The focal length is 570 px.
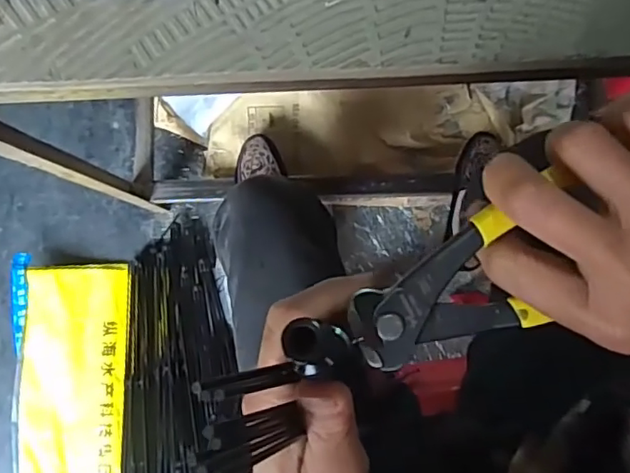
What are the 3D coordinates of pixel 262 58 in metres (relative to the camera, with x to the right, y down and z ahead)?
(-0.032, -0.105, 0.334)

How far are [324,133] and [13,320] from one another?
2.273 ft

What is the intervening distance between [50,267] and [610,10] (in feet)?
3.496

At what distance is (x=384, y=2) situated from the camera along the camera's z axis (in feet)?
1.102

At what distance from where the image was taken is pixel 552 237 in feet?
0.651

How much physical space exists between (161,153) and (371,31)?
886 mm

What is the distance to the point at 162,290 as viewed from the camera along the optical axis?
43.37 inches

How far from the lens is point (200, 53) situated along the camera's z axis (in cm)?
33.6

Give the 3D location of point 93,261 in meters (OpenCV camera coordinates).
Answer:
(-0.450, 0.047, 1.138)

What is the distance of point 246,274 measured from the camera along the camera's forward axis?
51.9cm

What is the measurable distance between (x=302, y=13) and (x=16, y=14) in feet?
0.571

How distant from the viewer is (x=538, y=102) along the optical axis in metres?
1.092

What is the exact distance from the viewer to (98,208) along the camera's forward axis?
114.7 centimetres

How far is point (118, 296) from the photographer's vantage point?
3.647ft

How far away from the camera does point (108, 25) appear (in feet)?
1.115

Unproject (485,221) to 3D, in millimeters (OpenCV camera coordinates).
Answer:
(63, -6, 219)
